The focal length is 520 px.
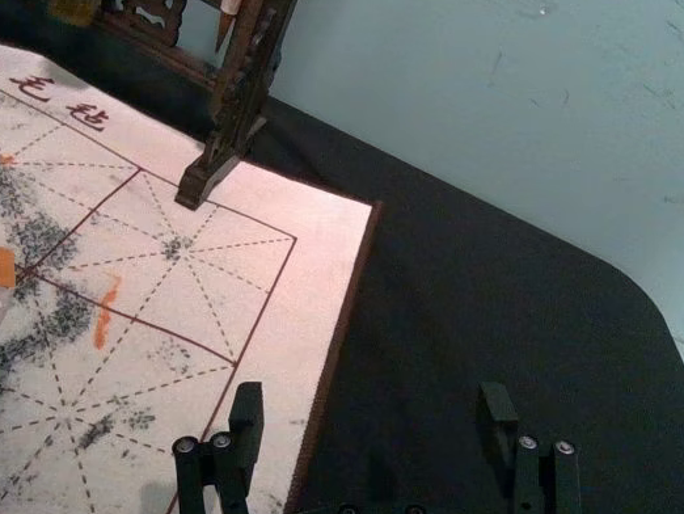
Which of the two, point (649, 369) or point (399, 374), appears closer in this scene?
point (399, 374)

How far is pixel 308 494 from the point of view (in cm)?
20.8

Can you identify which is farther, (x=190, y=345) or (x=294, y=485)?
(x=190, y=345)

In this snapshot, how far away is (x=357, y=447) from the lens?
23.1cm

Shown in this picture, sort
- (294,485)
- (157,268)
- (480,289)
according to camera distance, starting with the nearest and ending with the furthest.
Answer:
(294,485), (157,268), (480,289)

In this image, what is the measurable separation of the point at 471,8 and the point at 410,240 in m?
0.17

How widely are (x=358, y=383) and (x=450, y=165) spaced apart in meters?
0.24

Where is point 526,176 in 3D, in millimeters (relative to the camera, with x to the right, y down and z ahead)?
(156, -68, 431)

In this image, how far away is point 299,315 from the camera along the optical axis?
27.1 centimetres

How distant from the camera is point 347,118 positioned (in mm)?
426

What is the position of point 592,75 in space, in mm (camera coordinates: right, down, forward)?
(188, -136, 376)

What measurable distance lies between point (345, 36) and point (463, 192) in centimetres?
16.1

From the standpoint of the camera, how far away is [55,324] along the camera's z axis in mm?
216

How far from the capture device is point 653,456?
306mm

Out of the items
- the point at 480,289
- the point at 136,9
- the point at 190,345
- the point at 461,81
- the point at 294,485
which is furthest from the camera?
the point at 461,81

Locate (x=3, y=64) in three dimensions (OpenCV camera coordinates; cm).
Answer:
(-20.8, -11.8, 31.1)

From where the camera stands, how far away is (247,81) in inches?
10.80

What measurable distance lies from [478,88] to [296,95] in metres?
0.15

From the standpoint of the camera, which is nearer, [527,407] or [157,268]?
[157,268]

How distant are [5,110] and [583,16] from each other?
376 mm

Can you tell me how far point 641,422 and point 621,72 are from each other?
246mm

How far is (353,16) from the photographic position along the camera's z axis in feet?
1.24

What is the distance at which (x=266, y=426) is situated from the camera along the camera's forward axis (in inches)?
8.73
